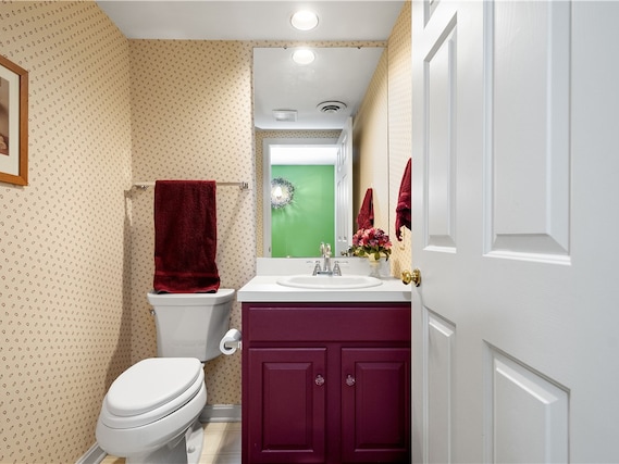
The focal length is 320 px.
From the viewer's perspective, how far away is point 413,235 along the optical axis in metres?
1.04

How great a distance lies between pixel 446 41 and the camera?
31.7 inches

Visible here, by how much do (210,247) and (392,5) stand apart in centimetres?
158

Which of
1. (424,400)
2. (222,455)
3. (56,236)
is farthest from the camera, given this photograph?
(222,455)

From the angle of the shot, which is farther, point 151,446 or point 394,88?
point 394,88

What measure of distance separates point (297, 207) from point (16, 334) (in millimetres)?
1355

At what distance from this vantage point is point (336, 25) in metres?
1.78

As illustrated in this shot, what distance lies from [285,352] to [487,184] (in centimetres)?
100

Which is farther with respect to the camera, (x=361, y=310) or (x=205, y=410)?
(x=205, y=410)

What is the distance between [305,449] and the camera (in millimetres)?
1315

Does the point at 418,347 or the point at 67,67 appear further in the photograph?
the point at 67,67

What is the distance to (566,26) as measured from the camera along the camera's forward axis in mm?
451

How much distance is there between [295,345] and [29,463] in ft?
3.54

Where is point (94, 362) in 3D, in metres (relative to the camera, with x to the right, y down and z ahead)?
(-1.06, 0.64, 1.58)

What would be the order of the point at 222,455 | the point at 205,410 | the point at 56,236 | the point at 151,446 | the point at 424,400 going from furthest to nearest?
1. the point at 205,410
2. the point at 222,455
3. the point at 56,236
4. the point at 151,446
5. the point at 424,400

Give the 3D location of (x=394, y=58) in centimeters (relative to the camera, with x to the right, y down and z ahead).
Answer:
(46, -95, 177)

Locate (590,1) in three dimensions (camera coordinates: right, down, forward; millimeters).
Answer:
(355, -291, 412)

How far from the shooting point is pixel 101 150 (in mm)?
1653

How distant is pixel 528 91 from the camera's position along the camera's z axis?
1.70 feet

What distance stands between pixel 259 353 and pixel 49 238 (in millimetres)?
984

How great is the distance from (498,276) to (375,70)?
1685 mm

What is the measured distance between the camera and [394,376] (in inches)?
51.7

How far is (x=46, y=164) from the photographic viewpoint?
4.31 ft
